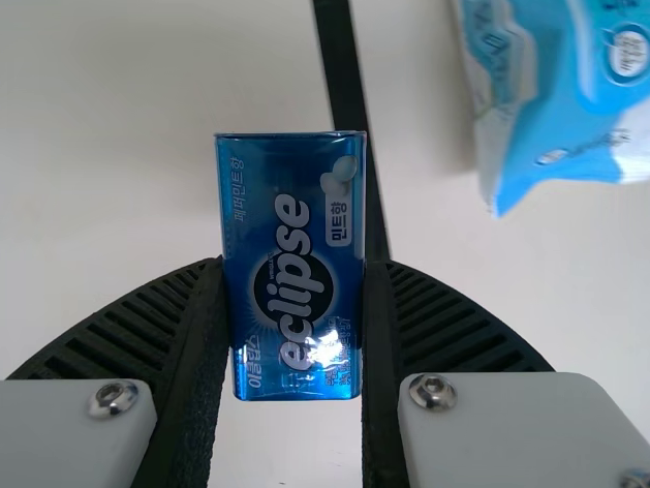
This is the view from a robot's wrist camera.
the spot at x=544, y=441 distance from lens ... 2.1 inches
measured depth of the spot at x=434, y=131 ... 8.1 inches
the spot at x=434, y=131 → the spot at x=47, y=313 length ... 8.9 inches
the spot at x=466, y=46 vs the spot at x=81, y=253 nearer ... The spot at x=466, y=46
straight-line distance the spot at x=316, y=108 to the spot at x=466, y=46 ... 2.9 inches
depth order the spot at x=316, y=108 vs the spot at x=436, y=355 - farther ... The spot at x=316, y=108
